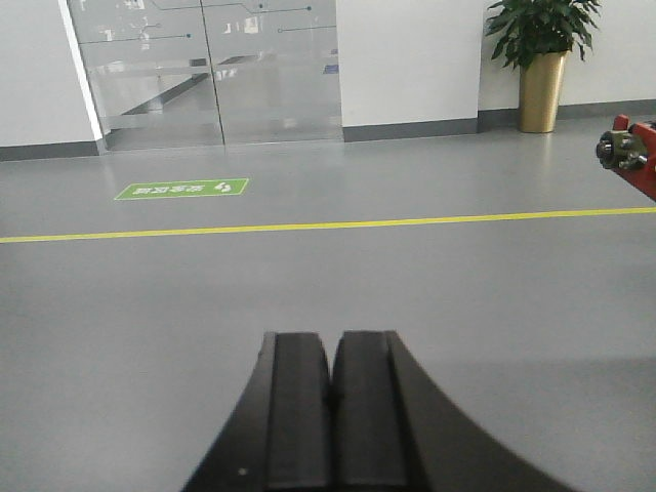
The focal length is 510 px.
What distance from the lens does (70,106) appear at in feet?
11.648

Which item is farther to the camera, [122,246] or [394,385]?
[122,246]

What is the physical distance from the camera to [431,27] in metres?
3.291

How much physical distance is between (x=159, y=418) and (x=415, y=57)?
109.97 inches

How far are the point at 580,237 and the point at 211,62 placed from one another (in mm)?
2554

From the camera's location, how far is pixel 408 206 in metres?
2.454

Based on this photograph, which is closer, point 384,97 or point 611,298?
point 611,298

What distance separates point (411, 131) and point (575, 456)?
2.688 metres

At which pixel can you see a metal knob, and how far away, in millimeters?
(630,155), 815 millimeters

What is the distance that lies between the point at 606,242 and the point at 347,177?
1372mm

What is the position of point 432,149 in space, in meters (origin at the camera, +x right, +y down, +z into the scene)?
(0.660, -0.511, 3.246)

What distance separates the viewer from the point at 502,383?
1348 millimetres

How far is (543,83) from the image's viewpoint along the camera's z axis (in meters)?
3.279

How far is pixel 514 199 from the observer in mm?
2428

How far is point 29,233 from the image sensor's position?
2.526 m

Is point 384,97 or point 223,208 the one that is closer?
point 223,208

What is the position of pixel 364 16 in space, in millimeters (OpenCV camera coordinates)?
(230, -1365, 3285)

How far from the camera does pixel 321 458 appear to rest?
3.78 inches
